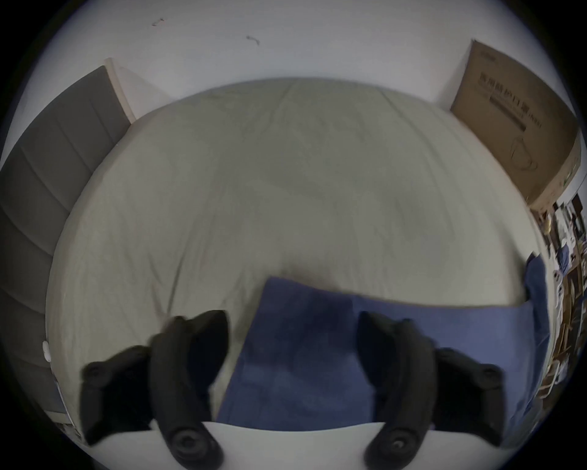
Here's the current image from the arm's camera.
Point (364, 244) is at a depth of 14.1 centimetres.
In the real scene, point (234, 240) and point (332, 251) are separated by 8.4 centimetres, point to point.
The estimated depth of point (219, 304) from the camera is 11.8 centimetres.
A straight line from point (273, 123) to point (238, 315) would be 27.5 centimetres long.
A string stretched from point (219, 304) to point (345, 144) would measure 23.8 centimetres.
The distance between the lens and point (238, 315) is 11.5 centimetres.
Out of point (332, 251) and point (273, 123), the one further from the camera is point (273, 123).
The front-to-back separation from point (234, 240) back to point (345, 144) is 6.8 centimetres.
